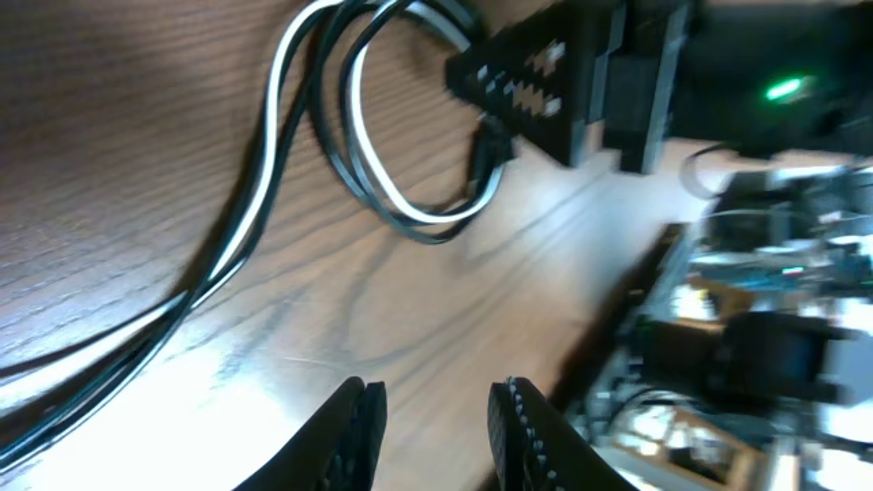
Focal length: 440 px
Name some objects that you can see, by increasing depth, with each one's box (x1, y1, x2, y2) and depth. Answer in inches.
1. black cable: [0, 0, 512, 473], 5.3 in
2. black cable: [681, 143, 731, 200], 23.4 in

